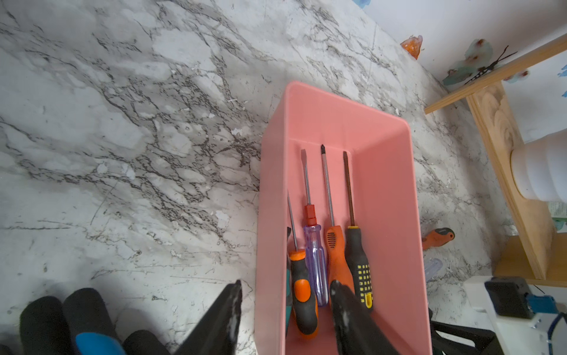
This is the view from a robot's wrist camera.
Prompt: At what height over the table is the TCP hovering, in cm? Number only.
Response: 11.9

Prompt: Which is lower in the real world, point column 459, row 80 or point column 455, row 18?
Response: point column 459, row 80

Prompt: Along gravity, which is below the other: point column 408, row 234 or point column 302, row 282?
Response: point column 302, row 282

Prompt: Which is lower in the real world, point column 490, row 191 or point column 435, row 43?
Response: point column 490, row 191

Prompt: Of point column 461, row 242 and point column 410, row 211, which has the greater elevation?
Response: point column 410, row 211

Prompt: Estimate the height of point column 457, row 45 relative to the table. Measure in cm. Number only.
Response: 5.1

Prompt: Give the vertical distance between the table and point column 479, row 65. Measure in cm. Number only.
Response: 5.6

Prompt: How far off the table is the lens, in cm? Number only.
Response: 21.1

